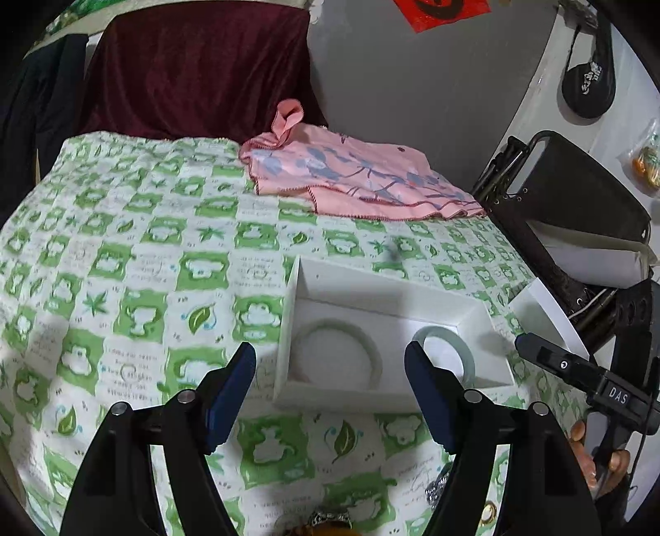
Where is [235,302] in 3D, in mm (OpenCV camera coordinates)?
(-73, 17, 184)

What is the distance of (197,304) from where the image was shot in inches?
6.72

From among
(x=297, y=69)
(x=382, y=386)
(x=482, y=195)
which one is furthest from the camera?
(x=482, y=195)

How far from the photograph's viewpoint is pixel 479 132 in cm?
65.6

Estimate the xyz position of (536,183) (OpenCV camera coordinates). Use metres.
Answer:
(0.664, -0.316, 0.578)

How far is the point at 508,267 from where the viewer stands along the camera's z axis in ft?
1.31

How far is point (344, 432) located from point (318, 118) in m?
0.67

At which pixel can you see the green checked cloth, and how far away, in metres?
[124,248], 0.175 metres

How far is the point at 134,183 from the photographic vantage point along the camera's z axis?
23.7 centimetres

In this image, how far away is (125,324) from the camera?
0.445 feet

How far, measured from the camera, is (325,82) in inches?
19.87

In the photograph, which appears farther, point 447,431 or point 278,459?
point 278,459

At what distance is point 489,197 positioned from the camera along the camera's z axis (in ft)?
2.21

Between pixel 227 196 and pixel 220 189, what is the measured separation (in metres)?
0.02

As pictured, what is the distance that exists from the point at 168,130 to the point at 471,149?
0.90m

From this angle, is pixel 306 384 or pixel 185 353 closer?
pixel 306 384

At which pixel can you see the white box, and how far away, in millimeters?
(477,332), 208 millimeters

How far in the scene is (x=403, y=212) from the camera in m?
0.37

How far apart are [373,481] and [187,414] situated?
130 millimetres
